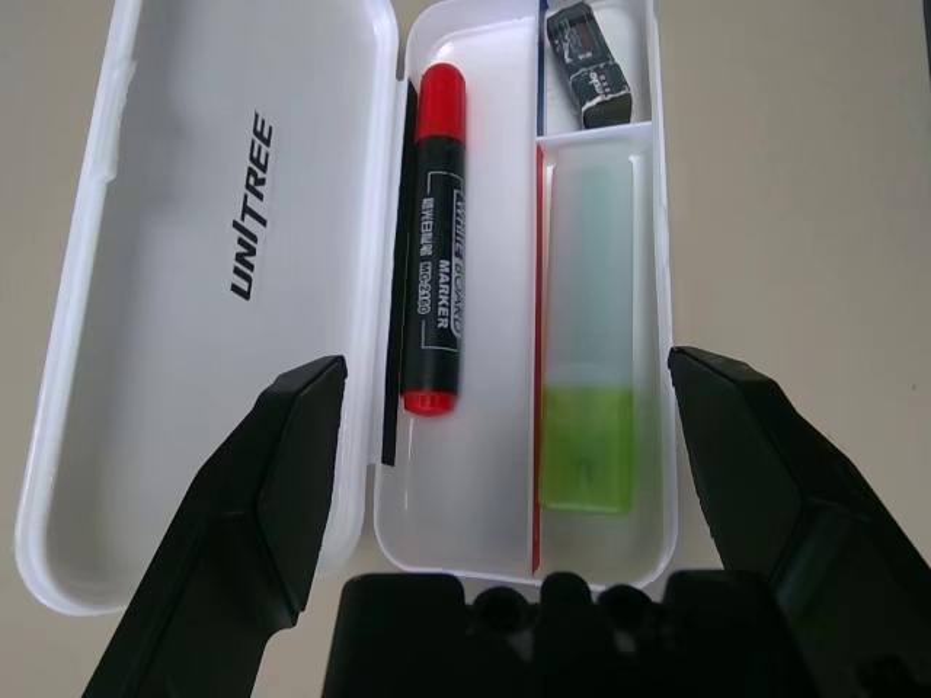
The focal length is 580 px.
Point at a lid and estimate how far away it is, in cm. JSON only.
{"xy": [224, 258], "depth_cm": 15.0}
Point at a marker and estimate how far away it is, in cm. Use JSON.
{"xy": [438, 229], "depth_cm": 18.7}
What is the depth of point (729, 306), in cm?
17.0
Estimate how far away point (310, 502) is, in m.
0.10
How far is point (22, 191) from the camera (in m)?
0.27
